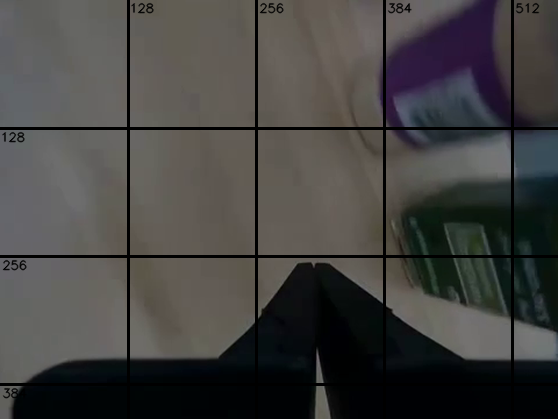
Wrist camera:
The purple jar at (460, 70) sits 10.6 cm from the camera.
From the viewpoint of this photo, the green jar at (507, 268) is 11.4 cm away.
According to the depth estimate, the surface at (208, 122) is 13.8 cm from the camera.
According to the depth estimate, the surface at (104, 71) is 12.5 cm from the camera.
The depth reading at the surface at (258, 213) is 14.6 cm.
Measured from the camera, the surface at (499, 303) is 12.2 cm away.
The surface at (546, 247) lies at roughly 10.0 cm from the camera.
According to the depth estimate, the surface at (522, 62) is 9.0 cm from the camera.
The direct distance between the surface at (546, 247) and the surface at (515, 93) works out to 4.1 cm.
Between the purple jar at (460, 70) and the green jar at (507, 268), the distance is 6.0 cm.
